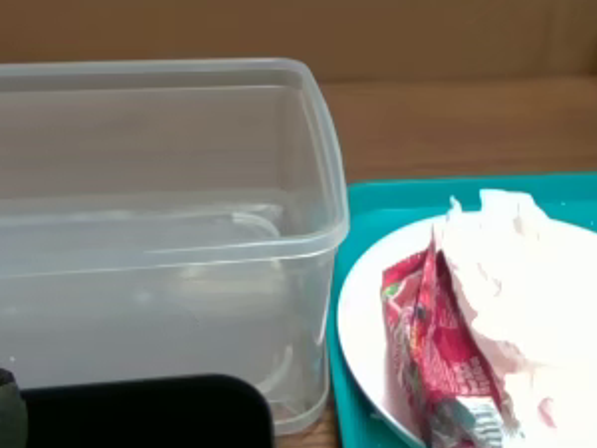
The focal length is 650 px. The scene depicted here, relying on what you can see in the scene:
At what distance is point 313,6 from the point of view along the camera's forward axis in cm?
56.9

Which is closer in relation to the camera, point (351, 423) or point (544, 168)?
point (351, 423)

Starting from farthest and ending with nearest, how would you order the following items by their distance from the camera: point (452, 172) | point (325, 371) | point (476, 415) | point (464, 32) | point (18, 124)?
1. point (464, 32)
2. point (452, 172)
3. point (18, 124)
4. point (325, 371)
5. point (476, 415)

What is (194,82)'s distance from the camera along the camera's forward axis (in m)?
0.370

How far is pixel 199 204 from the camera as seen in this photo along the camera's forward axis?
1.358 feet

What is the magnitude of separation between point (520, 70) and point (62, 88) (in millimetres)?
442

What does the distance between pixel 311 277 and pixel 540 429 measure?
128 millimetres

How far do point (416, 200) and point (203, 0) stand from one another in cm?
27.5

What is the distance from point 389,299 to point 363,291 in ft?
0.046

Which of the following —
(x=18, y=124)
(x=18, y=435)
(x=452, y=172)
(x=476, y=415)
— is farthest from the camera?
(x=452, y=172)

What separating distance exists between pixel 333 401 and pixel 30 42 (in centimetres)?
43.9

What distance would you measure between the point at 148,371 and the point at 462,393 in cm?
12.9

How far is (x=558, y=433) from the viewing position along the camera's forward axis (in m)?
0.280

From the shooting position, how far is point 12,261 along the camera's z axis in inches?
8.84

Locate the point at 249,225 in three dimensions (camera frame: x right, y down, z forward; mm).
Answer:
(-30, 1, 407)

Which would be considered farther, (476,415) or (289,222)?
(289,222)

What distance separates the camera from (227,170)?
1.321ft

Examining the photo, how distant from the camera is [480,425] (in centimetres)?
26.1

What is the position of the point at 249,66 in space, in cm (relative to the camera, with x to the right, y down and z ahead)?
(-2.7, -9.0, 36.7)

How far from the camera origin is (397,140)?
0.518 meters

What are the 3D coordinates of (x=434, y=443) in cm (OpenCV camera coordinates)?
(5.4, 8.6, 25.9)

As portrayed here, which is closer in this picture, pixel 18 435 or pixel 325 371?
pixel 18 435

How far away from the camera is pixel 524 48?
610mm
